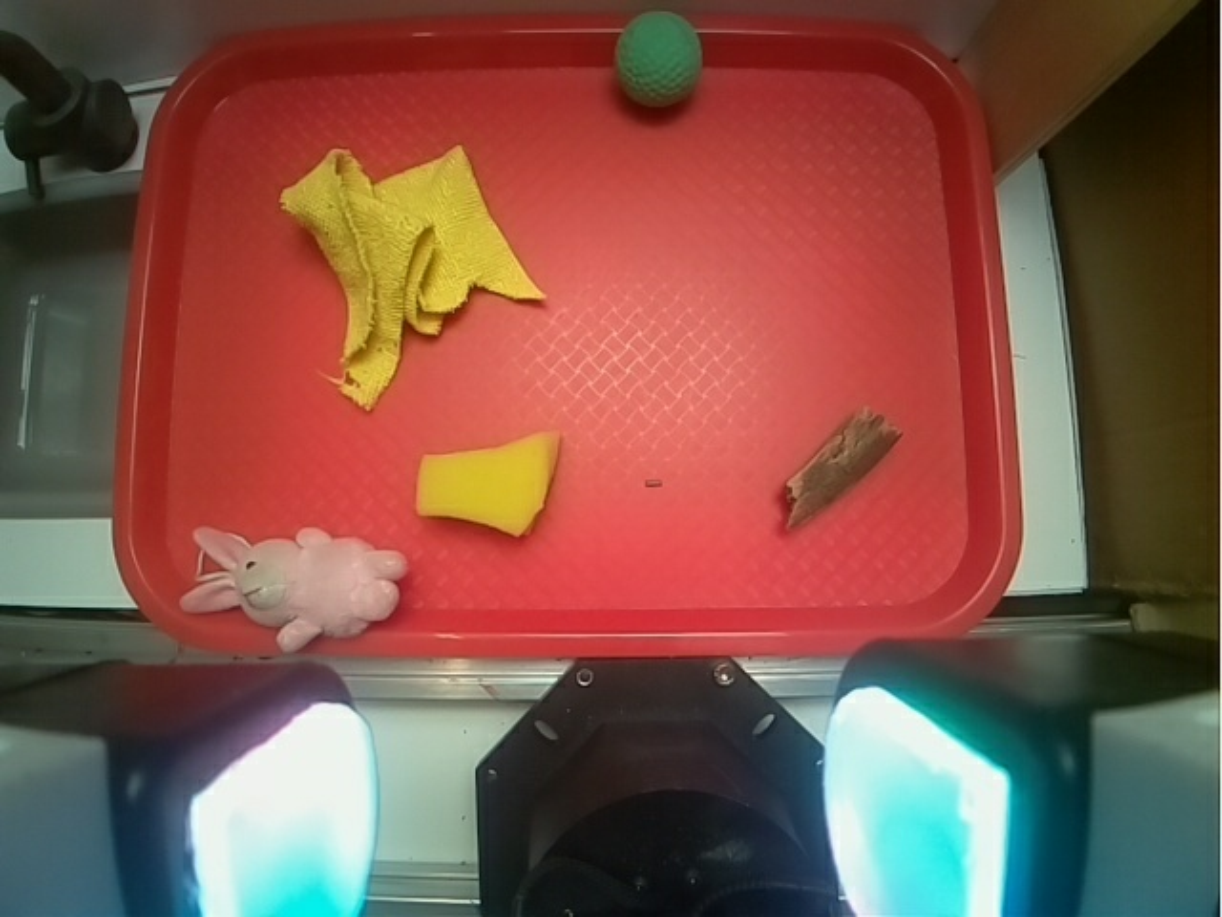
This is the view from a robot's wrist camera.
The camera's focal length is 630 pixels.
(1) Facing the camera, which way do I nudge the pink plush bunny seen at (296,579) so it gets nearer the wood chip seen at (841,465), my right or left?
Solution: Left.
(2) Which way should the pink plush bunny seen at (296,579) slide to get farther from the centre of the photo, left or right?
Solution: Left.
